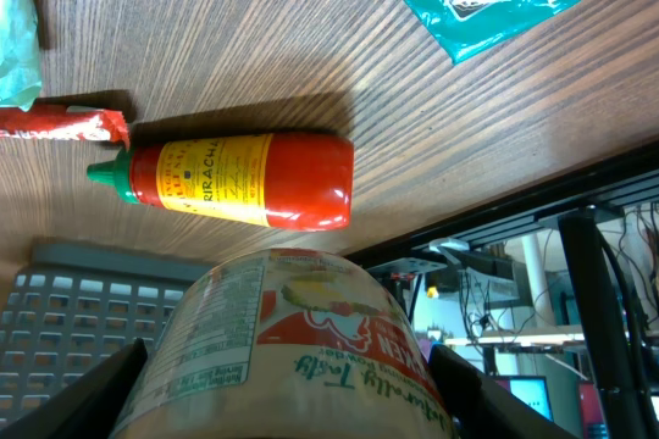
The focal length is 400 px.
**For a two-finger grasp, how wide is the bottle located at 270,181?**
Roughly 4.8 cm

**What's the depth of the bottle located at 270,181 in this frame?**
Roughly 22.8 cm

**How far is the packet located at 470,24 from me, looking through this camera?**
Roughly 16.1 cm

